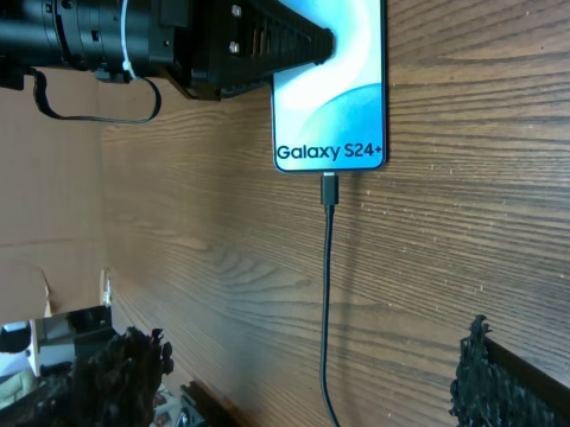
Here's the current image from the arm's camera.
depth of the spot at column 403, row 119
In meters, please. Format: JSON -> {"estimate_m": 0.245}
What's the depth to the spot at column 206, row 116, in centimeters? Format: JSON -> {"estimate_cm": 45.3}
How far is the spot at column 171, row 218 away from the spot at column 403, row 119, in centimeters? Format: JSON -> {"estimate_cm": 39.8}
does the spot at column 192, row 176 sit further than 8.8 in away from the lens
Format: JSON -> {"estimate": true}
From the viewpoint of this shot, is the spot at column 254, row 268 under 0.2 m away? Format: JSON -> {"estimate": false}
